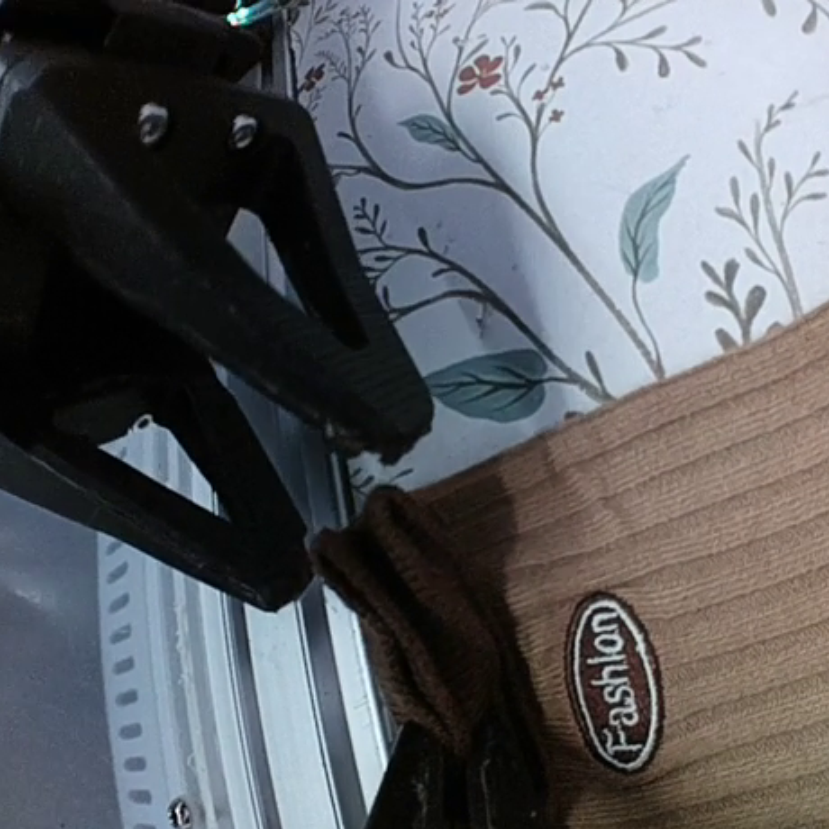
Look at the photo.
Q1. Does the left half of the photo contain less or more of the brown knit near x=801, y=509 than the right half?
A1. Less.

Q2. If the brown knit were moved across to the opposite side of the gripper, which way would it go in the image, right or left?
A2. Left.

